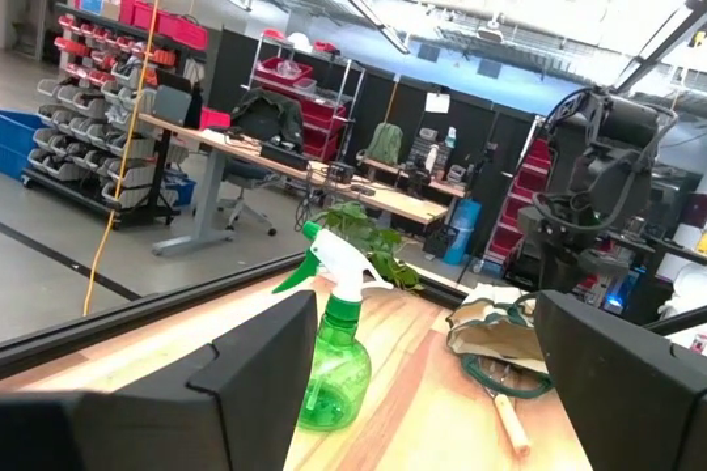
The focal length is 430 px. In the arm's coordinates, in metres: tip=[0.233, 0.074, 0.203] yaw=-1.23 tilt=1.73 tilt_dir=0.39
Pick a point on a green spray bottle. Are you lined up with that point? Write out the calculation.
Green spray bottle: pixel (339, 378)
Spot straight below the gripper: below the picture
Offset right in the picture ≈ -0.004 m
Offset up in the picture ≈ 0.237 m
Picture right, in the arm's axes = (cos(yaw), sin(yaw)) = (cos(-1.23), sin(-1.23)) = (0.334, -0.942)
Picture up, in the arm's axes = (-sin(yaw), cos(yaw)) = (0.942, 0.334)
Move = offset right × picture right + offset up × picture up = -0.004 × (0.334, -0.942) + 0.237 × (0.942, 0.334) = (0.222, 0.083) m
New position = tip + move = (0.233, 0.074) + (0.222, 0.083) = (0.455, 0.157) m
Length of the move = √(0.222² + 0.083²) = 0.237 m
Lined up (within 0.02 m)? 0.237 ≥ 0.02, so no
